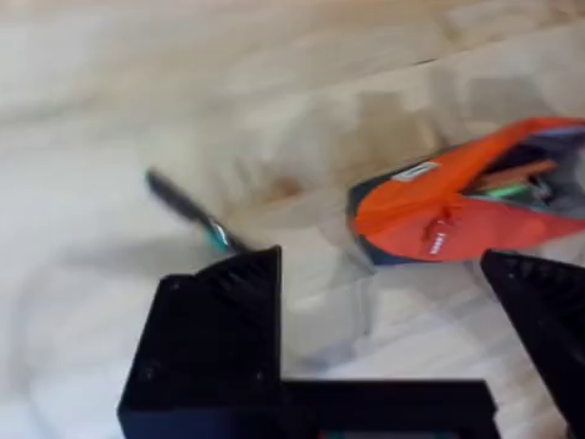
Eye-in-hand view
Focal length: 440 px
> In this picture, how far from the camera is point (149, 60) in mm? Answer in JSON.
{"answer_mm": 389}
> I'm checking: point (351, 350) further than 800 mm from the camera? Answer in JSON.
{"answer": false}
> Distance of point (351, 350) relative to point (277, 220) in mm? Answer in JSON.
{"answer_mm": 134}
